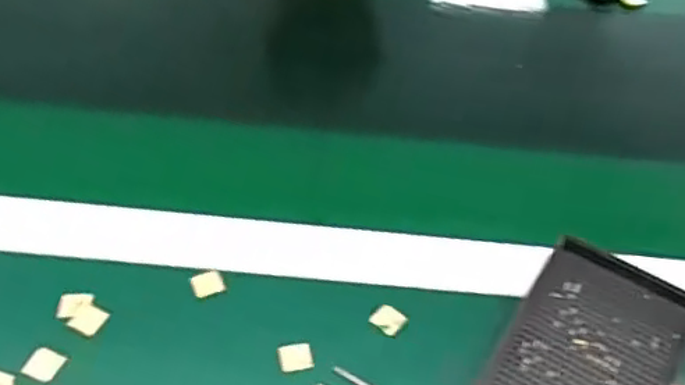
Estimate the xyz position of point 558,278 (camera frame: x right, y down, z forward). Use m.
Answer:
(0.127, 0.051, 0.458)

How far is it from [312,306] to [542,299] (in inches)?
5.23

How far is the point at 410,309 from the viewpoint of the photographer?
45.3 centimetres

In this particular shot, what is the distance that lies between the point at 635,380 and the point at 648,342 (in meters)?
0.027

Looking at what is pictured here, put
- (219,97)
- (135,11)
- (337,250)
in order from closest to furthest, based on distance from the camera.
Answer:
(337,250), (135,11), (219,97)

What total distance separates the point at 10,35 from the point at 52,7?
7.2 cm

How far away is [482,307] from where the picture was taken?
44.8 cm

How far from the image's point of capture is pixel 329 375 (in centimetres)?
42.3

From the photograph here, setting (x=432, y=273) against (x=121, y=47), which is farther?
(x=121, y=47)

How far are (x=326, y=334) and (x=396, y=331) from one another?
0.040m

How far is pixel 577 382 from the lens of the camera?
41.6 centimetres

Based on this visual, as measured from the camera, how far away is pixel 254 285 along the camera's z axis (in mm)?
460

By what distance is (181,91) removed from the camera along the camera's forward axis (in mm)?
1283

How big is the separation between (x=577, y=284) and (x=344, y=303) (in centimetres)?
13.7

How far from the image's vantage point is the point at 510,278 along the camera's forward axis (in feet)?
1.491

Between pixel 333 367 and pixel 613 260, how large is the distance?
0.181 meters

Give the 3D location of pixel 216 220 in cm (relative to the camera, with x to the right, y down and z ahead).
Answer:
(-7.8, 1.7, 48.4)

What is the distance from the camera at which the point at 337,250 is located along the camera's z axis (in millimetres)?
479

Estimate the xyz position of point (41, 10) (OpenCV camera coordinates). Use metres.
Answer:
(-0.438, -0.265, 1.122)

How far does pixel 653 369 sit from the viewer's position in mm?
423

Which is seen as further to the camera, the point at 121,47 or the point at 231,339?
the point at 121,47

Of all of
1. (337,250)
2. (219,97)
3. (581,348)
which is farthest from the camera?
(219,97)

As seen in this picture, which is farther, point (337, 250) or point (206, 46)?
point (206, 46)
